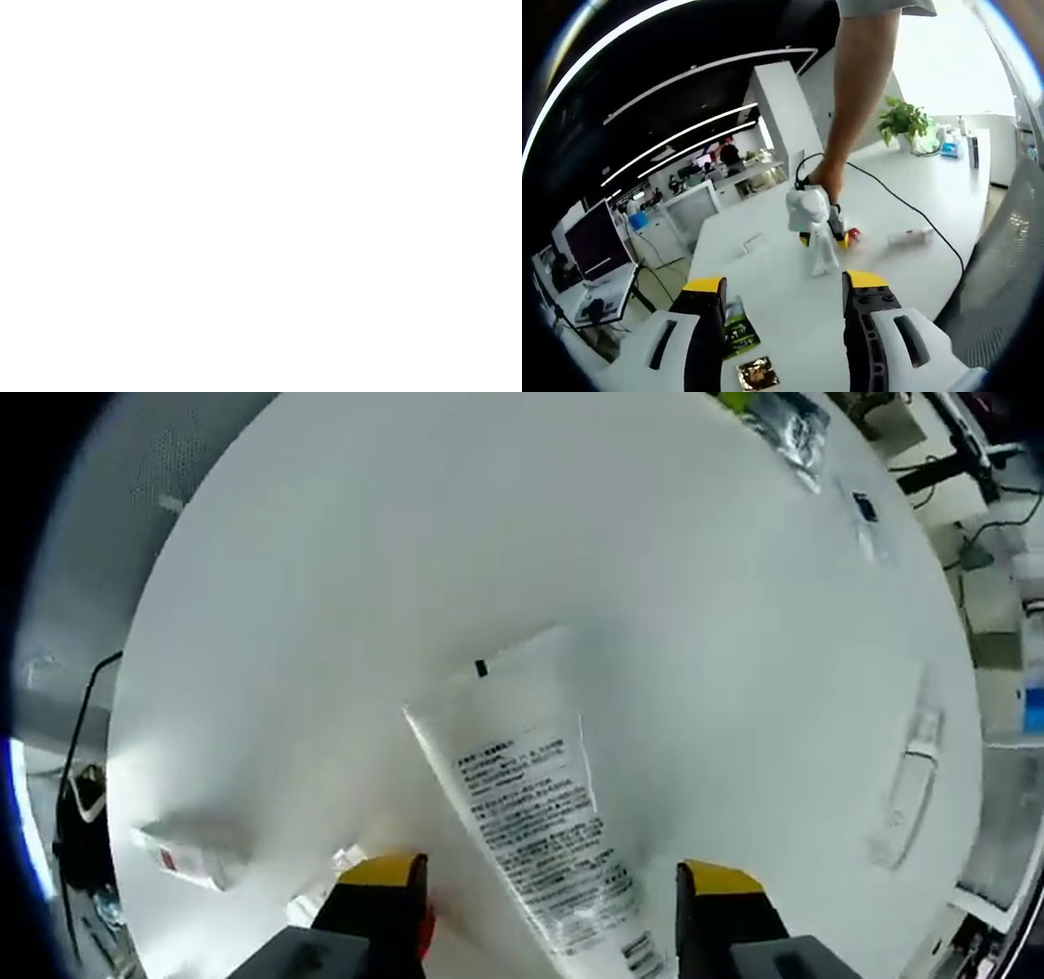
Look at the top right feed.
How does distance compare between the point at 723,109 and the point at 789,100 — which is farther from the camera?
the point at 723,109

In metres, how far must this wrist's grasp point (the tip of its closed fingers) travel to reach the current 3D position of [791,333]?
0.208

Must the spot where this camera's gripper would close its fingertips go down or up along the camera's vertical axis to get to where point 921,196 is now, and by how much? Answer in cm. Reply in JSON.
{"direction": "up", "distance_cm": 4.6}

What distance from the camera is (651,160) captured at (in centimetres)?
435.8

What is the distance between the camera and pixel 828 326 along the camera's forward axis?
0.215 metres

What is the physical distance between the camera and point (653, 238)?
2.077 meters

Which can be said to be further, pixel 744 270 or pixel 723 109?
pixel 723 109

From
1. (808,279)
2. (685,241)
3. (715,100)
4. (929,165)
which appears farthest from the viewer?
(715,100)

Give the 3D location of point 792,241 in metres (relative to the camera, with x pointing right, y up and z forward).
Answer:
(0.018, -0.135, 0.503)

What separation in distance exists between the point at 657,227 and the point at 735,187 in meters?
1.404

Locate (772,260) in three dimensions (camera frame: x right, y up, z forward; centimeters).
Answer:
(-3.7, -17.6, 44.3)

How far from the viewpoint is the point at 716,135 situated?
5.054 metres

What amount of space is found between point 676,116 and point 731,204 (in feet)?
9.432

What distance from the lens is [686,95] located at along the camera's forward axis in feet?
8.632

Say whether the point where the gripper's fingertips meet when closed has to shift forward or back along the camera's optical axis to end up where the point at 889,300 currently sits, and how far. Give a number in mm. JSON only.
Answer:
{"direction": "back", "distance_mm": 62}

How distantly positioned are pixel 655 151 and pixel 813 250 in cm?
578.9

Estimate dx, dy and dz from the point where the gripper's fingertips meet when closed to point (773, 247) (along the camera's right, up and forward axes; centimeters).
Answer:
(-3.6, -10.7, 38.2)

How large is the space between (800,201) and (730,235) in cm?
54.6

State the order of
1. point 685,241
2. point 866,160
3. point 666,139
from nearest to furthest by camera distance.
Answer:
point 866,160 → point 685,241 → point 666,139

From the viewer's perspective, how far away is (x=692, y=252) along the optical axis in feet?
3.822

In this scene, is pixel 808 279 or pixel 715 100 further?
pixel 715 100

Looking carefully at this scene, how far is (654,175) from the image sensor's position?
14.645ft

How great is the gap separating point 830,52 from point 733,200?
331.6cm

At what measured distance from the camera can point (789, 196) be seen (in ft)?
0.922

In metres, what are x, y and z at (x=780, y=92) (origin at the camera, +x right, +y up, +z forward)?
(-0.100, 1.871, 2.757)

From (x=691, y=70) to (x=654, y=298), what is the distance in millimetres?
3269

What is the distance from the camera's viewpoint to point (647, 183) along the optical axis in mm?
4373
